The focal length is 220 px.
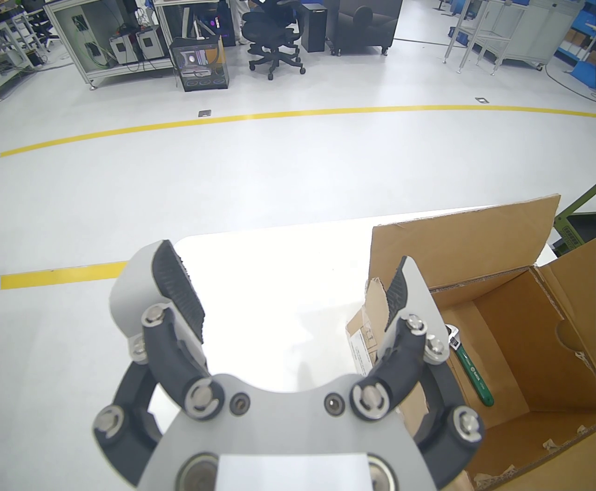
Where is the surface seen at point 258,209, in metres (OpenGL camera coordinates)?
(-0.197, 0.246, -1.423)

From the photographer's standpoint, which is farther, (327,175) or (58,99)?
(58,99)

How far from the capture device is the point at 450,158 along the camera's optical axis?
67.34 inches

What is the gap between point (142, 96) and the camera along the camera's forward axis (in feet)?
7.418

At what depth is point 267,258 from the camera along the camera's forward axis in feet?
1.770

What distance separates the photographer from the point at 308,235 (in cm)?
57.2

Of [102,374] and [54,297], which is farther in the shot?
[54,297]

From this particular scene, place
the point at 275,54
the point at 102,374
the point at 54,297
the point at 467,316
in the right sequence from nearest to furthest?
the point at 467,316
the point at 102,374
the point at 54,297
the point at 275,54

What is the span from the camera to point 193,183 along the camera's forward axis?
1554 millimetres

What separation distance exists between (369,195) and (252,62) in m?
2.341

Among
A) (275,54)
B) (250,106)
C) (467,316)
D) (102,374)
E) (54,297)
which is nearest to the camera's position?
(467,316)

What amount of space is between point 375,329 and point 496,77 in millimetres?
4217

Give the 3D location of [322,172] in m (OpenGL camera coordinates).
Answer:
(0.239, 0.551, -1.611)

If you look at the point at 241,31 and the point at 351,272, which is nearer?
the point at 351,272

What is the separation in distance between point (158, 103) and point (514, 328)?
2.982 meters

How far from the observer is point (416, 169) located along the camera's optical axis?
1.633 m

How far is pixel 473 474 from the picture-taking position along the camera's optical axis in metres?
0.229

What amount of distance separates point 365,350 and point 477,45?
5.127 m

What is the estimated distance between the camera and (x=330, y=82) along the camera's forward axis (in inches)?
93.99

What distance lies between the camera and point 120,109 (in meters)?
2.134

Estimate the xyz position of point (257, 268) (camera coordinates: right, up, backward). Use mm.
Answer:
(-76, -47, -526)

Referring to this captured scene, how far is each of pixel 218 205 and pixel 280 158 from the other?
0.620 meters

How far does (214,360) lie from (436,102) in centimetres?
299.0
